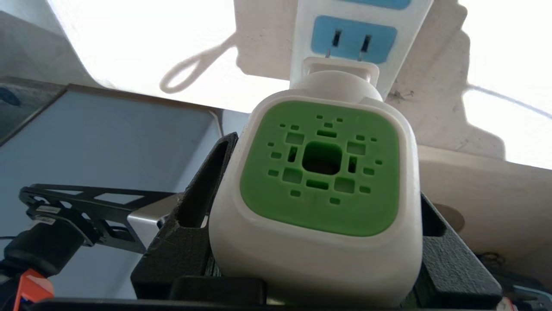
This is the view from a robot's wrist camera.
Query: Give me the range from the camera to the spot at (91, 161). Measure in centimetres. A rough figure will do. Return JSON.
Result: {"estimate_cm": 113}
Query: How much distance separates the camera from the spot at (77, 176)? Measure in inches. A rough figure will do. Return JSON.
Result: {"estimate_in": 43}
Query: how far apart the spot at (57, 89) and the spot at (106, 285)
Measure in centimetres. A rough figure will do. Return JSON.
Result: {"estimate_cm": 107}
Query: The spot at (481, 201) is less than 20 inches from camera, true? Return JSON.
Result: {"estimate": false}
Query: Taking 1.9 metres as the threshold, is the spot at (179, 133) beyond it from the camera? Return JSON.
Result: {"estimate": false}
